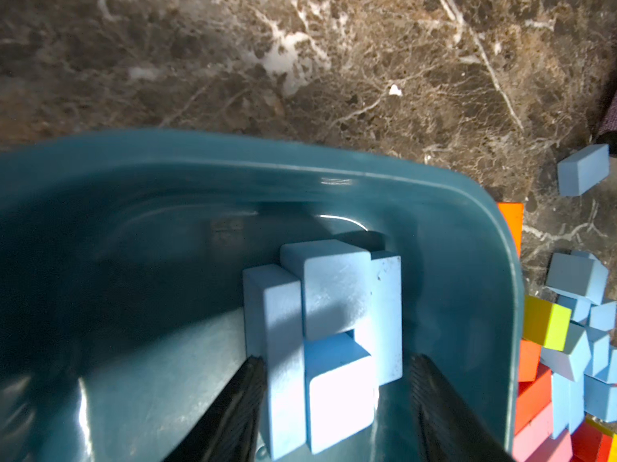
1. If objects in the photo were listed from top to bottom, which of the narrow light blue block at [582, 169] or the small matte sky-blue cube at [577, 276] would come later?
The small matte sky-blue cube.
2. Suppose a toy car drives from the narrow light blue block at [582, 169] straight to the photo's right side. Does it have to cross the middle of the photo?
No.
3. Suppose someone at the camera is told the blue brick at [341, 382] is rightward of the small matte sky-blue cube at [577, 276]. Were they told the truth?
No.
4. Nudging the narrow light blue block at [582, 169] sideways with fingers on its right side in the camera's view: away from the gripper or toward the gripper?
Toward the gripper.
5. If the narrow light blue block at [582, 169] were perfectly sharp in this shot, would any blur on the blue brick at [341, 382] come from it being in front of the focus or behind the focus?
In front of the focus.
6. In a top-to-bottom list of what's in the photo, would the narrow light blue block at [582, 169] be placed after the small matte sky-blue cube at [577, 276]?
No.
